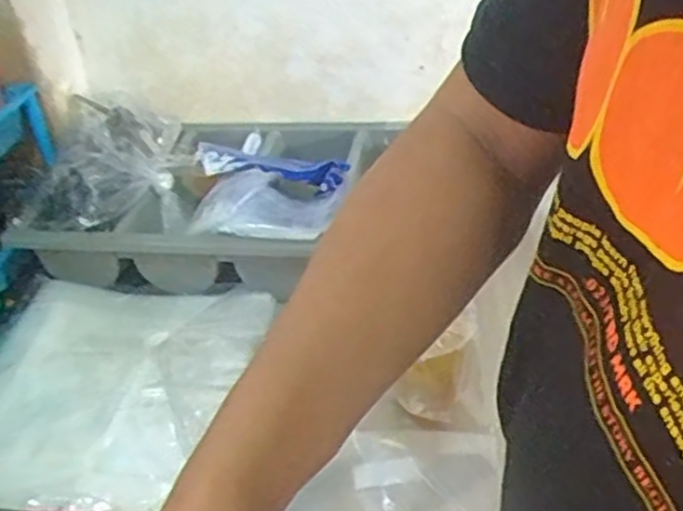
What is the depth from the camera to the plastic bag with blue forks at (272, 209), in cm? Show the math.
Opposite edges: (195, 153), (350, 168)
Real size across the line of sight ≈ 16.8 cm
Size in pixels = sqrt((350 - 195)^2 + (168 - 153)^2) = 156 px
Focal length ≈ 720 px
Depth = focal length * real size / size in pixels = 720 * 16.8 / 156 = 77.5 cm
